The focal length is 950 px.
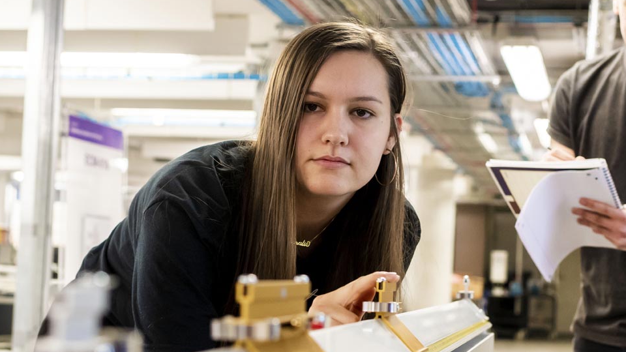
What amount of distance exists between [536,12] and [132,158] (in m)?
10.7

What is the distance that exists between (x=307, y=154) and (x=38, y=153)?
9.96 ft

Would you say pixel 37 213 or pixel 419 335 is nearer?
pixel 419 335

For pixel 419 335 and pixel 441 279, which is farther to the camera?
pixel 441 279

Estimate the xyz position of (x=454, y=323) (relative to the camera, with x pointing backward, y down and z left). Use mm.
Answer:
(-1289, 201, -193)

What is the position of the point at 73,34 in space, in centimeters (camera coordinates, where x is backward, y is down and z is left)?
(-695, -102, 172)

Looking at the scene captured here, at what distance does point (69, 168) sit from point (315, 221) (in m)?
2.96

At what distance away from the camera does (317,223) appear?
1.53 m

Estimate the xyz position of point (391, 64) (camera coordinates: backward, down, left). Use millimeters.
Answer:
(-1514, -178, -126)

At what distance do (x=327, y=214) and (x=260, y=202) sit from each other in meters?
0.22

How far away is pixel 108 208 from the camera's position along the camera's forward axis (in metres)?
4.69

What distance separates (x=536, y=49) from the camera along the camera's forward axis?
19.3ft

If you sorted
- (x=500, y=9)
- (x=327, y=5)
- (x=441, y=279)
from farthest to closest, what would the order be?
(x=441, y=279) → (x=500, y=9) → (x=327, y=5)

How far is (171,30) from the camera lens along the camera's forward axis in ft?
22.6

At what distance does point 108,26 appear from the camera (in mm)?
6416

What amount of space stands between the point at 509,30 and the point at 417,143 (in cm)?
558

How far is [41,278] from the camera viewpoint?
4.19 m

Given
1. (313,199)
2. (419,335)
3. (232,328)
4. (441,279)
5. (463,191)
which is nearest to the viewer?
(232,328)

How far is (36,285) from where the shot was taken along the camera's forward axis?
4.16 metres

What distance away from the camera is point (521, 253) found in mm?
19364

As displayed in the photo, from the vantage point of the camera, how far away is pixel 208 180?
1283mm

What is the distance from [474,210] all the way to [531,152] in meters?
7.71

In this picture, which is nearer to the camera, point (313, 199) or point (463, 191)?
point (313, 199)
